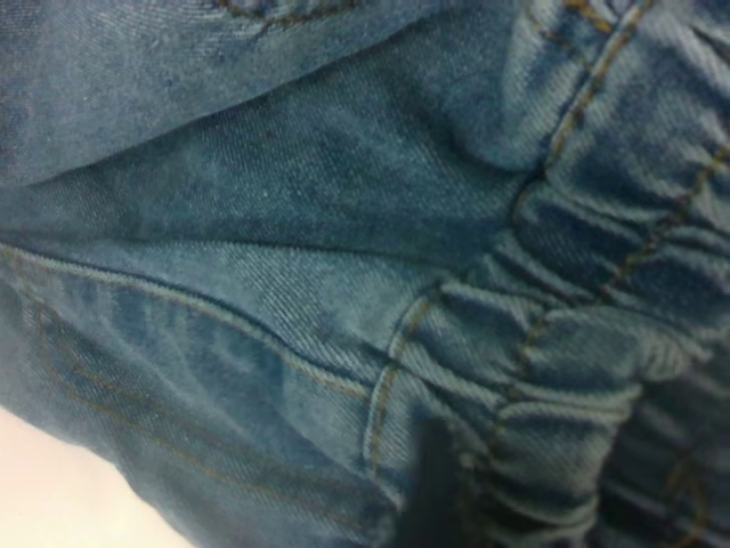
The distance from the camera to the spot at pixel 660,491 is 12.5 centimeters.
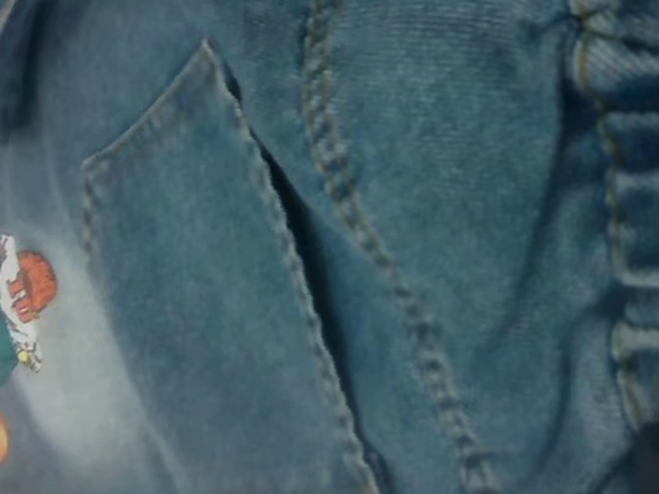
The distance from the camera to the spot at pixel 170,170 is 23.8 centimeters.
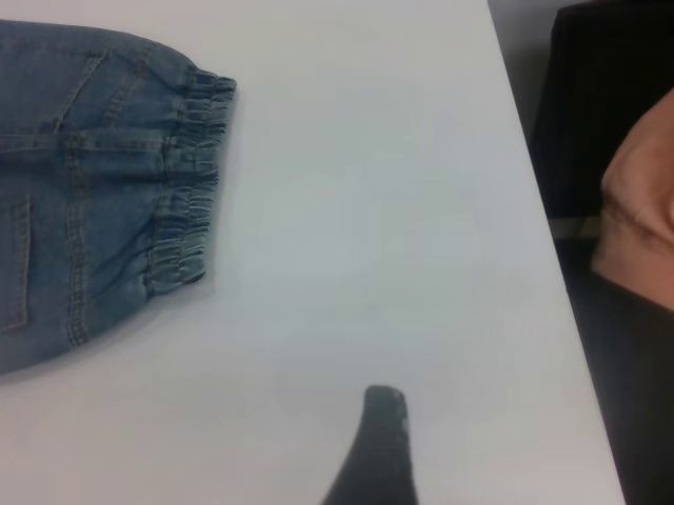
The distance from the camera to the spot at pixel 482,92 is 54.2 centimeters.
